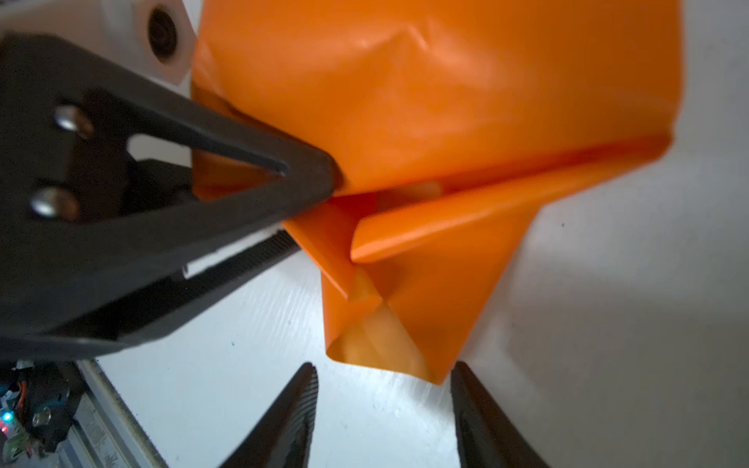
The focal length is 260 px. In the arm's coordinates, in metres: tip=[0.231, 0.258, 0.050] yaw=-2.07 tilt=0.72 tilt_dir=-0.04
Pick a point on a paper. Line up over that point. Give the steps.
Paper: at (446, 101)
Spot straight below the gripper: (404, 354)
Gap right in the image ≈ 0.031 m
Gap up in the image ≈ 0.073 m
Image right, in the arm's axes = (cos(yaw), sin(yaw)) = (cos(-2.07), sin(-2.07)) = (-0.479, -0.878)
Image up, in the arm's axes = (-sin(yaw), cos(yaw)) = (0.878, -0.479)
Move = gap right × image right + gap up × image up = 0.031 × (-0.479, -0.878) + 0.073 × (0.878, -0.479) = (0.049, -0.062) m
Goal = tip + move = (0.231, 0.258) + (0.049, -0.062) = (0.280, 0.196) m
Length of the move = √(0.049² + (-0.062)²) = 0.079 m
Lined up already (within 0.02 m)? 0.079 ≥ 0.02, so no
